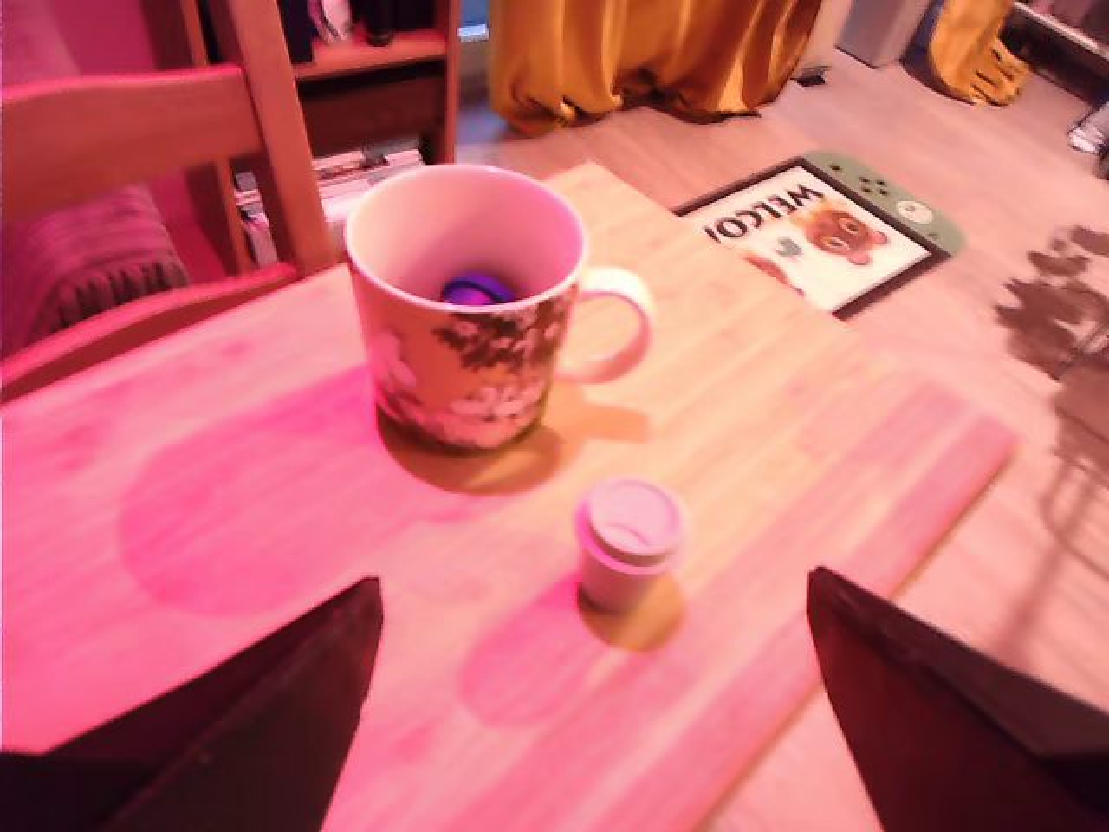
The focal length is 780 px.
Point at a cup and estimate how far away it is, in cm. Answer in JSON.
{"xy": [465, 311], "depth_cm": 23.7}
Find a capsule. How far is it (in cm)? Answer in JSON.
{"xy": [628, 543], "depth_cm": 23.4}
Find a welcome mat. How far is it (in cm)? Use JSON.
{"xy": [813, 217], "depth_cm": 174.9}
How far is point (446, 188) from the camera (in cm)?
29.0
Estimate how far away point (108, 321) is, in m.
0.468
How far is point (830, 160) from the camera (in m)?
1.918
